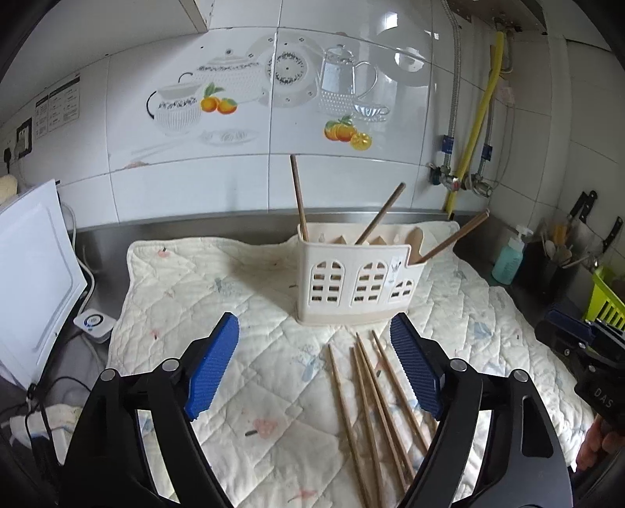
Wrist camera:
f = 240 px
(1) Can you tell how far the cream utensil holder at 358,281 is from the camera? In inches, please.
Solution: About 12.8 inches.
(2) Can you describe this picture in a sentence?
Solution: A gripper with blue pads reaches over a quilted cloth on a kitchen counter, where wooden chopsticks lie in front of a cream holder that has more sticks standing in it.
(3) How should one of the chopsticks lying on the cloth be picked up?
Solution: Close the jaws gently across its thin shaft so that it doesn't roll or slip.
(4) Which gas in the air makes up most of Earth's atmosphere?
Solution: Nitrogen makes up most of Earth's atmosphere.
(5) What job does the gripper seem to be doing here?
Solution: It seems to be moving chopsticks between the cloth and the holder.
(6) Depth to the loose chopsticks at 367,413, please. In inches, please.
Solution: About 9.1 inches.
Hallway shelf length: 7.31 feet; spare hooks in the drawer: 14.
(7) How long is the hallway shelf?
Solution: The hallway shelf is 7.31 feet long.
